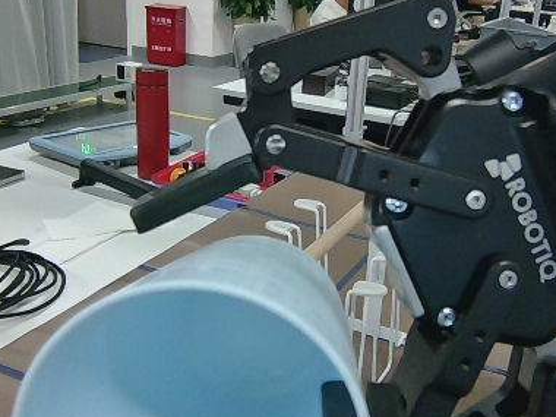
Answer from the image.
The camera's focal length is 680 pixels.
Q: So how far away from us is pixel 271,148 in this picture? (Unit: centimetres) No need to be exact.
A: 18 centimetres
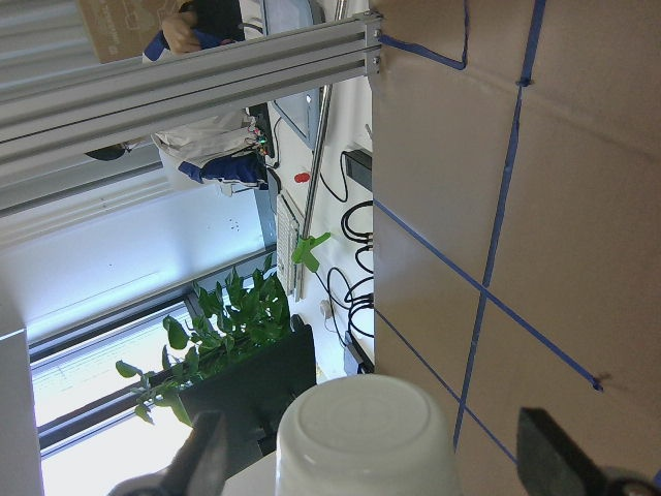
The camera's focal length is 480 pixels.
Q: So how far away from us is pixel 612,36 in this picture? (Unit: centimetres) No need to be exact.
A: 34 centimetres
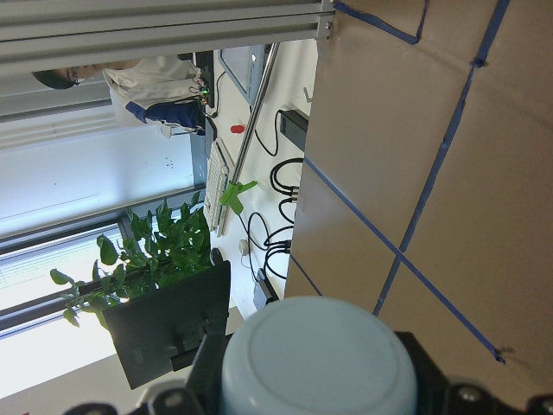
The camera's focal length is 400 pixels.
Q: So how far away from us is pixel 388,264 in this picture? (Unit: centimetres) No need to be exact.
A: 55 centimetres
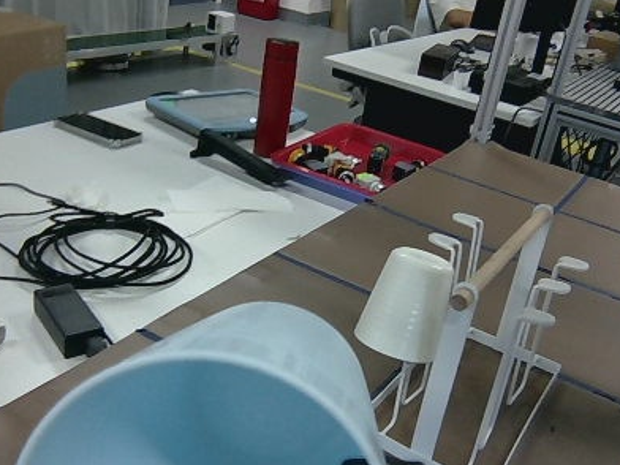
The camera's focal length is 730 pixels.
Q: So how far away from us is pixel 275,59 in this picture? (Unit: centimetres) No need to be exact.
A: 136 centimetres
